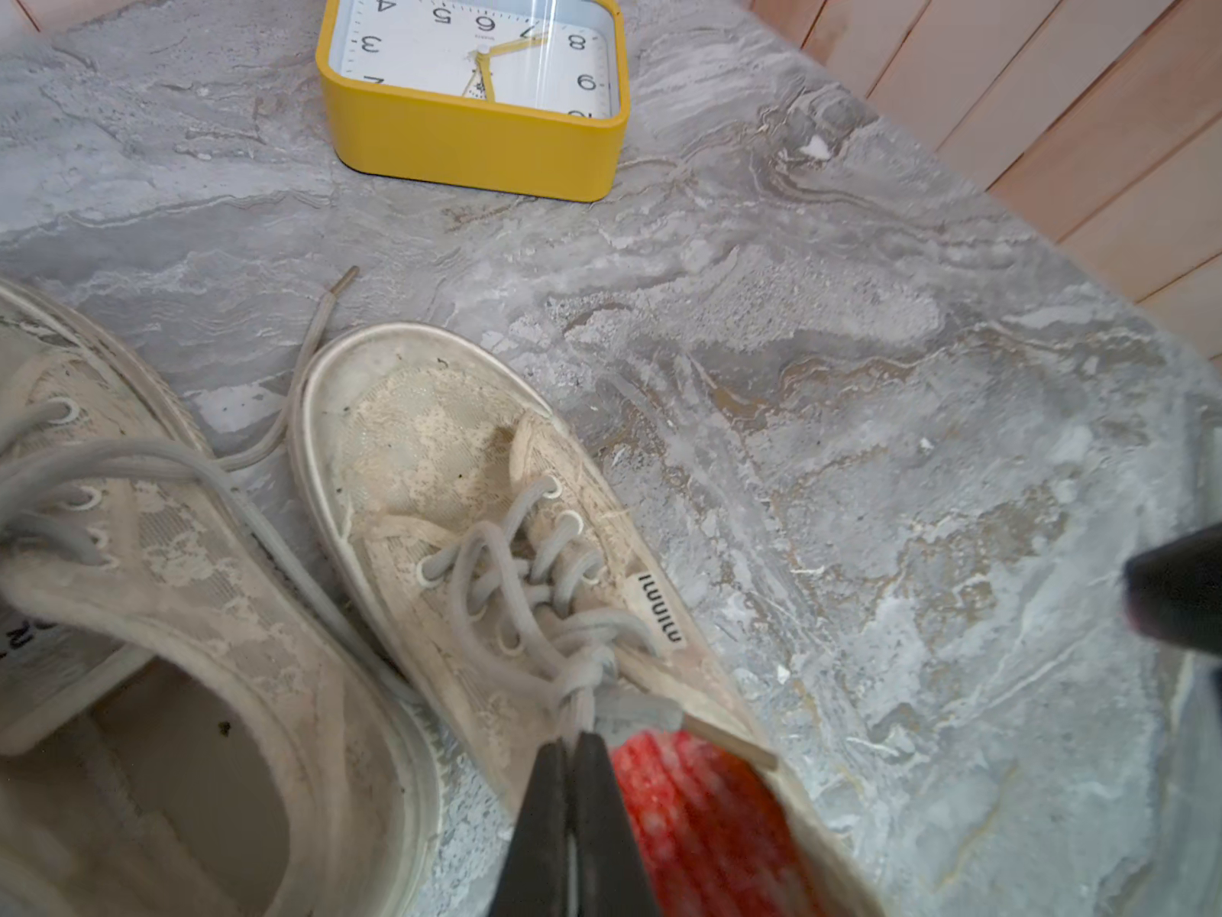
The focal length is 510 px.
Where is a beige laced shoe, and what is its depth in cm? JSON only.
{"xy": [164, 750], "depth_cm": 14.7}
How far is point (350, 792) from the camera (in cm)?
11.7
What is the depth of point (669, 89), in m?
0.32
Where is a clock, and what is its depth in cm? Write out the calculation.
Location: (470, 93)
Edge pixels: (324, 100), (628, 100)
Size in the image = 628 - 324 = 304 px
Actual size ~ 13.7 cm
Distance from the camera = focal length * actual size / size in the image = 510 * 13.7 / 304 = 23.0 cm
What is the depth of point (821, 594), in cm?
22.5
